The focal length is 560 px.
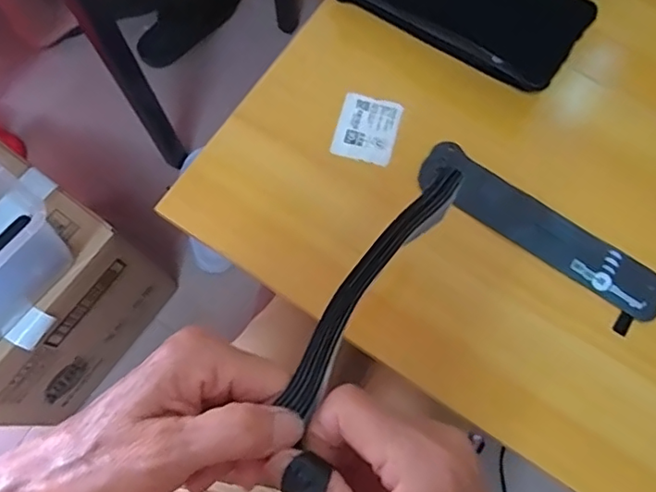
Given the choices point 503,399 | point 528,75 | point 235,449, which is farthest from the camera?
point 528,75

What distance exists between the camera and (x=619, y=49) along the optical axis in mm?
493

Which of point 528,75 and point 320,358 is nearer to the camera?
point 320,358

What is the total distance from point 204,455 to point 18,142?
1.079m

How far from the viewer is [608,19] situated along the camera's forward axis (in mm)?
495

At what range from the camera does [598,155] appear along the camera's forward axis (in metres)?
0.481

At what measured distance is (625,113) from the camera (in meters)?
0.487

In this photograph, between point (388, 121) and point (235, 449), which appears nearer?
point (235, 449)

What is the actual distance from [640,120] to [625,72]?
0.149ft

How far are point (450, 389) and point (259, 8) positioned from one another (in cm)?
97.1

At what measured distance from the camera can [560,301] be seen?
16.36 inches

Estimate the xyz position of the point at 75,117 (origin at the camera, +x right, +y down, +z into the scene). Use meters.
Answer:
(-0.490, -0.249, 1.076)

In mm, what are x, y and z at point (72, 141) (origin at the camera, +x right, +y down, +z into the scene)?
(-499, -203, 1083)

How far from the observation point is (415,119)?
48.3 centimetres

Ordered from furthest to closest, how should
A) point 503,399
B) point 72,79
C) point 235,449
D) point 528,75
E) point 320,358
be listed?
point 72,79, point 528,75, point 503,399, point 320,358, point 235,449

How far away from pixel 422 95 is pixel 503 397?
26.3cm

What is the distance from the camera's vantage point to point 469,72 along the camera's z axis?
504 millimetres

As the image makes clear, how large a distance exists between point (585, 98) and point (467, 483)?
40.4 cm

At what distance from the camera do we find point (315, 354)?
23.4 cm

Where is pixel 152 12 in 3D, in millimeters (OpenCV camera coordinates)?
(-347, -462, 1097)

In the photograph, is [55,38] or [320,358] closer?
[320,358]

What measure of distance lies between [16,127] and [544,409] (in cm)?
109.5

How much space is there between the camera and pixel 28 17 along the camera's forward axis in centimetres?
106.7
